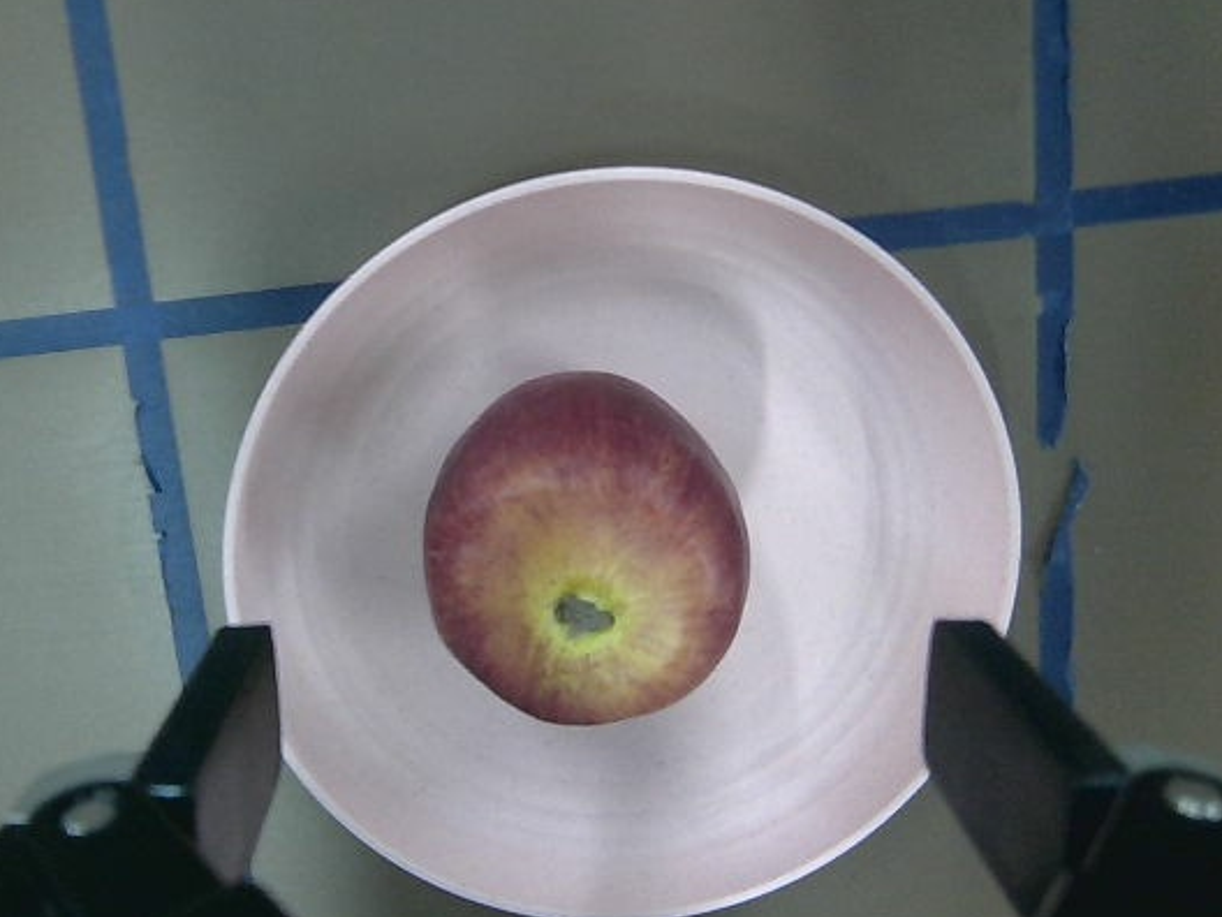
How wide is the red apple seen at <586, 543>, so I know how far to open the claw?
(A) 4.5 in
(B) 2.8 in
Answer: B
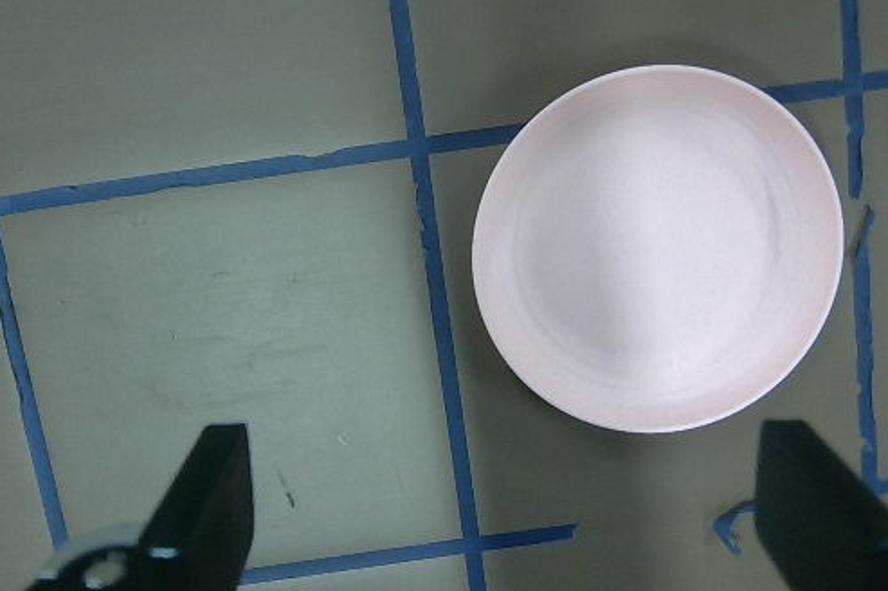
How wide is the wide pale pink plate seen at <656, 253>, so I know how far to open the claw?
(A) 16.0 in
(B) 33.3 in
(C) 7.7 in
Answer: C
